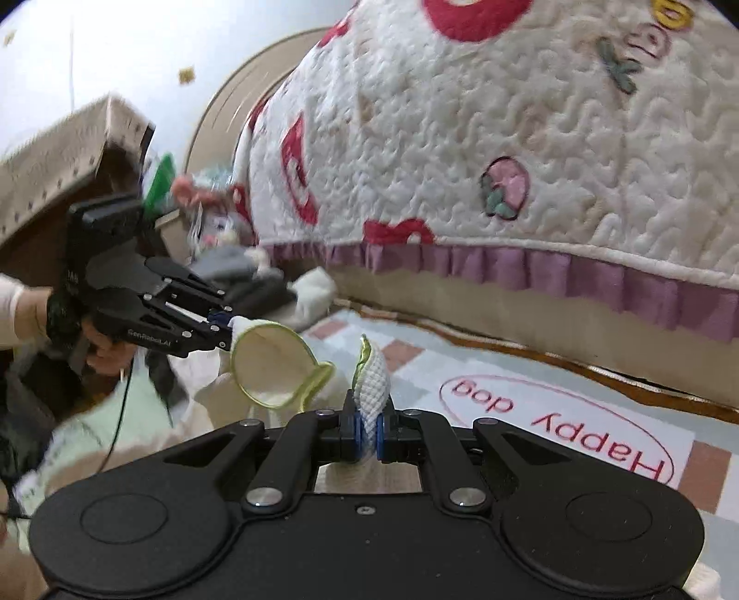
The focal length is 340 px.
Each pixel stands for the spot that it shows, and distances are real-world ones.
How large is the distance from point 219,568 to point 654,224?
324 mm

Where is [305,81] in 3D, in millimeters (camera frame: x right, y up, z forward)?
(-118, 471, 557)

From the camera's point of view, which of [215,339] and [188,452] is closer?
[188,452]

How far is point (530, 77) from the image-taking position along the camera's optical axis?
23.1cm

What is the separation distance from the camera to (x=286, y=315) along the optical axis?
686 mm

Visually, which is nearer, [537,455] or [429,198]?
[537,455]

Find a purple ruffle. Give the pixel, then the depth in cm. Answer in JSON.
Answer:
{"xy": [554, 273], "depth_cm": 31.4}

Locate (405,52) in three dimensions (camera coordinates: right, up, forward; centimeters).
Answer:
(5.0, 33.0, 33.0)

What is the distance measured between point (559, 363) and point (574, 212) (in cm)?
17.8

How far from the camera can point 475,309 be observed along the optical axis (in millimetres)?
464

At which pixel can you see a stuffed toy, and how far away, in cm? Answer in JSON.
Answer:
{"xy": [216, 226], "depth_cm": 96.4}

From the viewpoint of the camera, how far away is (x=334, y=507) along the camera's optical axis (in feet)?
0.18

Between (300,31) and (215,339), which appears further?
(300,31)

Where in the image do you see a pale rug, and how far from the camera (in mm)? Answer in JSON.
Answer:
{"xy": [573, 417], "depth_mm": 281}

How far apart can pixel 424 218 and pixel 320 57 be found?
1.269ft

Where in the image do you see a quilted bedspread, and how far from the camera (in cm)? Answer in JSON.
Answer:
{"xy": [530, 115], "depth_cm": 25.4}

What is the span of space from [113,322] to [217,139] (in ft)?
4.52

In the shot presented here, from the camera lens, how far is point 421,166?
0.41 metres

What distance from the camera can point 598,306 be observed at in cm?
29.2

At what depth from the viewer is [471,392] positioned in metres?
0.38

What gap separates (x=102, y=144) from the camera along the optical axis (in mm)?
556
